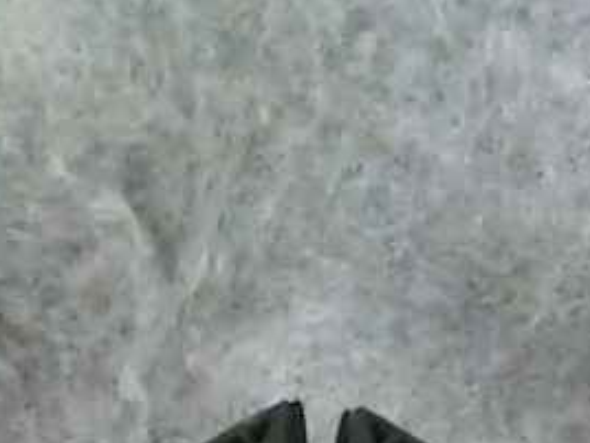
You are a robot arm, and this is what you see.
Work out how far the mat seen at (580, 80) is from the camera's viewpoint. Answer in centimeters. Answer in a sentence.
The mat seen at (580, 80) appears at a camera distance of 17.2 centimeters.
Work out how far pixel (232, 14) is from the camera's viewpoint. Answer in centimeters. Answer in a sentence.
Pixel (232, 14) appears at a camera distance of 17.1 centimeters.
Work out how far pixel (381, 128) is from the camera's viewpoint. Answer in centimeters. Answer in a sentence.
Pixel (381, 128) appears at a camera distance of 17.1 centimeters.
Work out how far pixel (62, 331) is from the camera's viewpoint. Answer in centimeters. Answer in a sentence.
Pixel (62, 331) appears at a camera distance of 17.0 centimeters.
